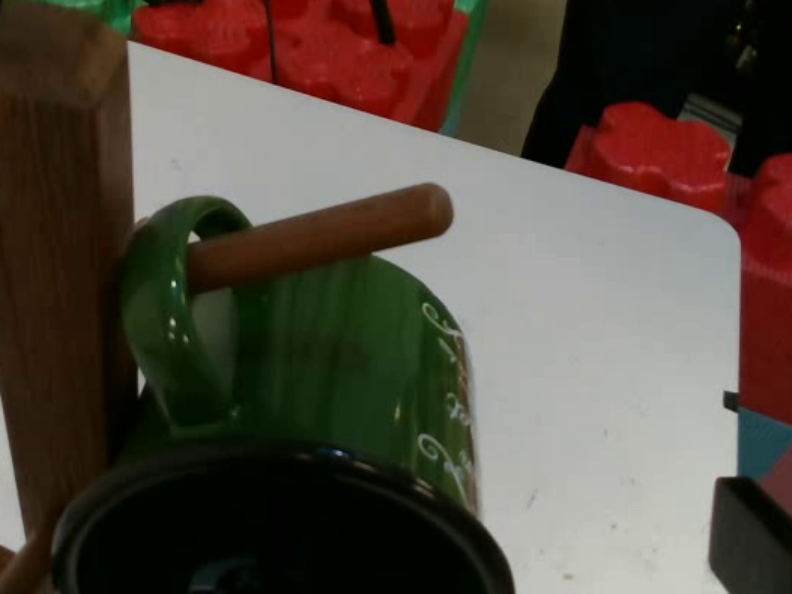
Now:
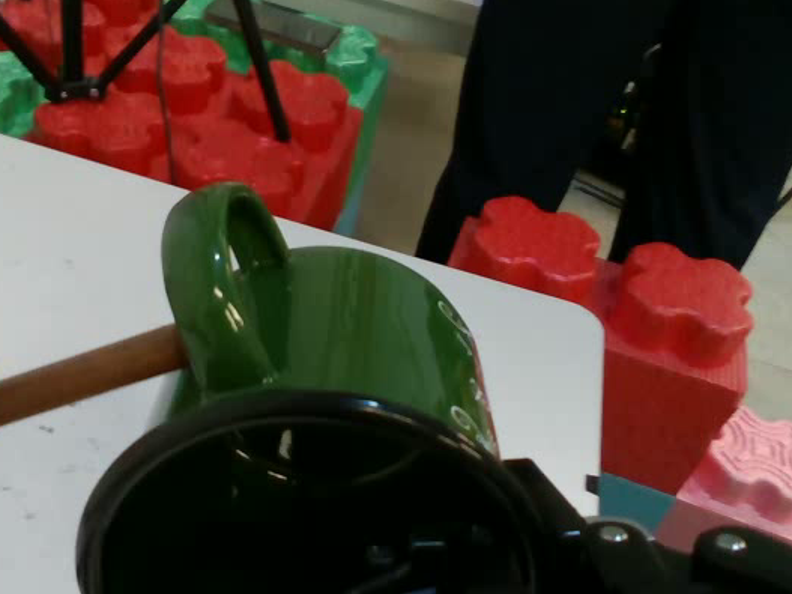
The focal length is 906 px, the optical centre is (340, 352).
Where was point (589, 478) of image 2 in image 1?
[728, 395]
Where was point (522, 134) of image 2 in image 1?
[641, 39]
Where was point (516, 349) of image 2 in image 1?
[643, 260]
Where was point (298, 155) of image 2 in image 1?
[403, 59]
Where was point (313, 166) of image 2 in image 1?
[418, 70]
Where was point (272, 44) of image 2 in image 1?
out of view
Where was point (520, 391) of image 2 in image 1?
[649, 304]
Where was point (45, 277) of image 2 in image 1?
[149, 177]
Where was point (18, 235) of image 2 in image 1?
hidden
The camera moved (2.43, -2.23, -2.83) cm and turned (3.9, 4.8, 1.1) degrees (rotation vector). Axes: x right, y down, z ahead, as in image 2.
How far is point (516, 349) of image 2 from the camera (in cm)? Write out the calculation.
Same point in image 1: (643, 260)
Lens distortion: small
Without the rotation = (643, 260) rotated by (-3.9, -4.8, -1.1) degrees = (558, 319)
Shift in x = 558 − 516 = 42 px
Pixels from centre = 558 − 340 = 218 px
Depth = (focal length × move right − pixels from centre × move ahead) / shift = (906 × 2.43 − 218 × (-2.83)) / 42 = (2201.58 − (-616.94)) / 42 = 2818.52 / 42 = 67.1 cm
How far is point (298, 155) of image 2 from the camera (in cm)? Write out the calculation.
Same point in image 1: (403, 59)
Lens distortion: small
Without the rotation = (403, 59) rotated by (-3.9, -4.8, -1.1) degrees = (322, 126)
Shift in y = 126 − 155 = -29 px
Pixels from centre = 126 − 352 = -226 px
Depth = (focal length × move down − pixels from centre × move ahead) / shift = (906 × (-2.23) − (-226) × (-2.83)) / (-29) = (-2020.38 − 639.58) / (-29) = -2659.96 / (-29) = 91.7 cm
